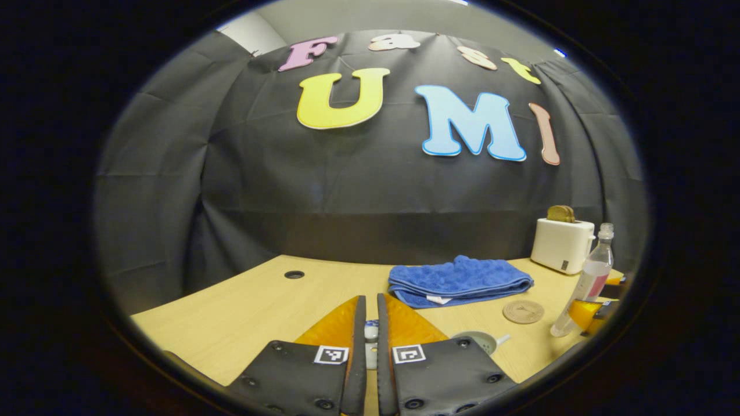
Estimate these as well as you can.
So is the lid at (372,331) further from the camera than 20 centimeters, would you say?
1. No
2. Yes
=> 1.
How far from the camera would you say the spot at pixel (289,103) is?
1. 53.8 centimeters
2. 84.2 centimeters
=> 1.
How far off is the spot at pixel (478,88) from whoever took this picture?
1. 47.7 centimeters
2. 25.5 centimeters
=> 1.
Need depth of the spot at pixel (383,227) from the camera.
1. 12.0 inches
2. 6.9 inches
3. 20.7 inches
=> 3.
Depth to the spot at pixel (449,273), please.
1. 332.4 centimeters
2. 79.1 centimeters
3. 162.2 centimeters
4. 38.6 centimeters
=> 4.
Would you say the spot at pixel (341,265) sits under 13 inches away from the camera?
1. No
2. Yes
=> 1.
